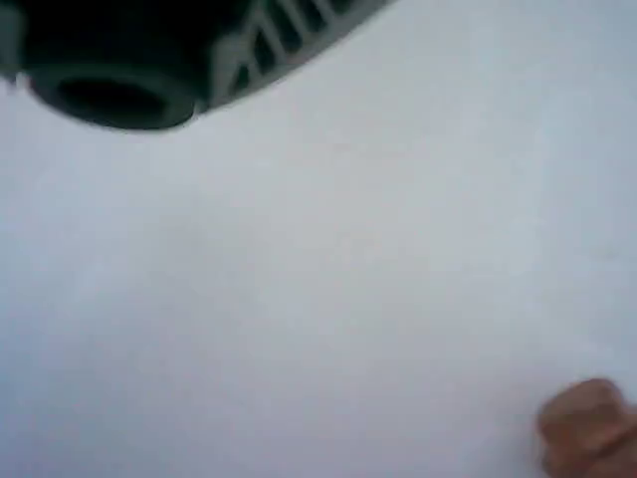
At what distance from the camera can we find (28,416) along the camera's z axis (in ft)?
0.670

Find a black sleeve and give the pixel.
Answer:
(109, 96)

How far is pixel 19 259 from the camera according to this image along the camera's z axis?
0.621ft

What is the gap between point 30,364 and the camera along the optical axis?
0.654 feet

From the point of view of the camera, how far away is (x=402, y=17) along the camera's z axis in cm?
16.7

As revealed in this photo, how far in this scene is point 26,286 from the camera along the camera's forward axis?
192mm

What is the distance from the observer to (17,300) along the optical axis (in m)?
0.193
